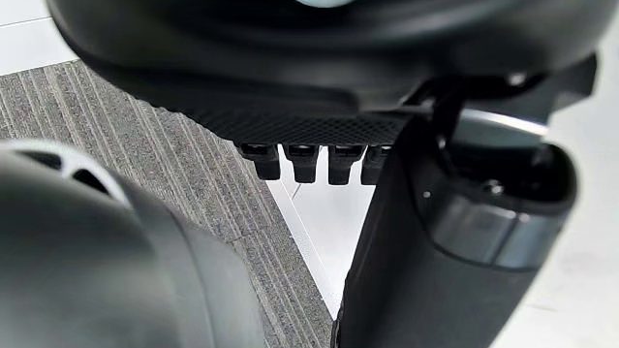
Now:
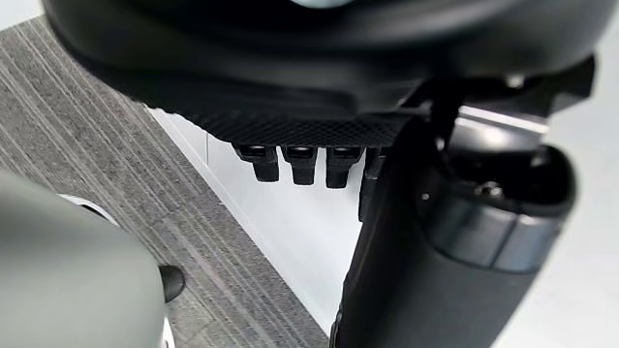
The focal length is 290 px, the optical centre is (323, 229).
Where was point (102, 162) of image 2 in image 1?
[193, 178]
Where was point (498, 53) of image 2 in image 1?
on the gripper
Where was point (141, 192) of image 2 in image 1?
[221, 212]
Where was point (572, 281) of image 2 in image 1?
out of view
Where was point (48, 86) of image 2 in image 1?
hidden
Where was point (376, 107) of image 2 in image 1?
on the gripper
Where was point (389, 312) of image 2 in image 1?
on the gripper
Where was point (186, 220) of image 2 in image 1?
[255, 247]
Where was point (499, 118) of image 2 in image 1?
moved
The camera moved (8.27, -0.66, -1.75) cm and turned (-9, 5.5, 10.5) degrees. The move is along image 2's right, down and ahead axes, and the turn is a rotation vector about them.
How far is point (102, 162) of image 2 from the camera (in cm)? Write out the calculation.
In image 1: (193, 178)
Lens distortion: small
With the camera's turn undone = (193, 178) rotated by (9, -5.5, -10.5) degrees = (140, 155)
Shift in x = 140 - 102 = 38 px
Pixels from centre = 140 - 323 = -183 px
Depth = (focal length × move right - pixels from centre × move ahead) / shift = (290 × 8.27 - (-183) × (-1.75)) / 38 = (2398.3 - 320.25) / 38 = 2078.05 / 38 = 54.7 cm
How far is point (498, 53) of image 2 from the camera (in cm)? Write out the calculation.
In image 1: it moves with the camera, so can't triangulate
Depth ≈ 4.0 cm
